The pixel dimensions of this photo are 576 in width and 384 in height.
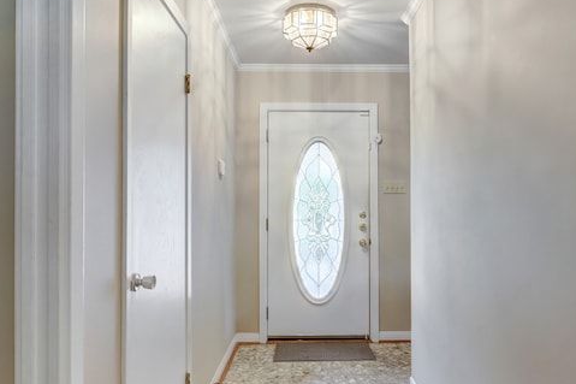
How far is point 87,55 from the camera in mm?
1172

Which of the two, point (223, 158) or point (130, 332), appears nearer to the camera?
point (130, 332)

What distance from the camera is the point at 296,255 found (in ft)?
12.0

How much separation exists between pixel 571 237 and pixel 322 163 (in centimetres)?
275

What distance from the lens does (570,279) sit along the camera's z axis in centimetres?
100

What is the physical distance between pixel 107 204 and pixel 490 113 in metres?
1.31

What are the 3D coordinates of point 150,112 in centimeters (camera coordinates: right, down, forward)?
(-50, -29, 164)

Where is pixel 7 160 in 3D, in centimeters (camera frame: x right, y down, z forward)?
(-63, -7, 103)

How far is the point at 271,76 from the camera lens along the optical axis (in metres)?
3.74

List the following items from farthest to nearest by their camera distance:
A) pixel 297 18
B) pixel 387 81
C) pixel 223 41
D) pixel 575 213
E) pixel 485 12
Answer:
pixel 387 81, pixel 223 41, pixel 297 18, pixel 485 12, pixel 575 213

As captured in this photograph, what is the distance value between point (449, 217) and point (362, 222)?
1.72 m

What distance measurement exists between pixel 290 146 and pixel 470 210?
221 cm

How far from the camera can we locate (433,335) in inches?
84.6

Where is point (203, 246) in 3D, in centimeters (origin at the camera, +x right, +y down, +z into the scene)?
(-47, 31, 247)

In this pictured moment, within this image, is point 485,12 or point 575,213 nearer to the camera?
point 575,213

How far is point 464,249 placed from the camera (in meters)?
1.73

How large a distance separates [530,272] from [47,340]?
1268 mm

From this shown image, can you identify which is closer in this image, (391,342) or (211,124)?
(211,124)

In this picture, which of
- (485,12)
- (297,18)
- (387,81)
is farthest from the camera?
(387,81)

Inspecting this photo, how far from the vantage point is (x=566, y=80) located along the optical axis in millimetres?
1031

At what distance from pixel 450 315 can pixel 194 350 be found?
4.22 feet

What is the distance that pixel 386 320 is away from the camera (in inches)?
142

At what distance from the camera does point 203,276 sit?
2.46 meters
